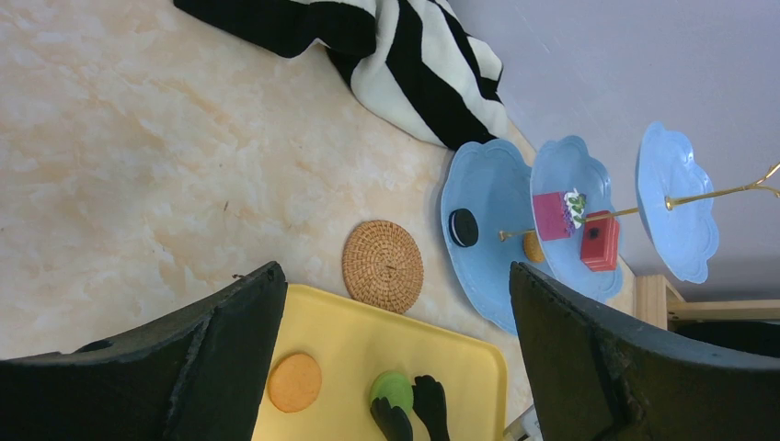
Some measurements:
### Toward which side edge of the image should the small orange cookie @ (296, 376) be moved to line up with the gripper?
right

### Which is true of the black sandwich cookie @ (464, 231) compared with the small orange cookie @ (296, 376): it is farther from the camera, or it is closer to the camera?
farther

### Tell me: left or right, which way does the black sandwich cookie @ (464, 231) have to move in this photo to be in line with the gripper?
left

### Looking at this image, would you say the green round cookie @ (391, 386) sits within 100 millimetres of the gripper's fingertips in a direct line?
Nope.

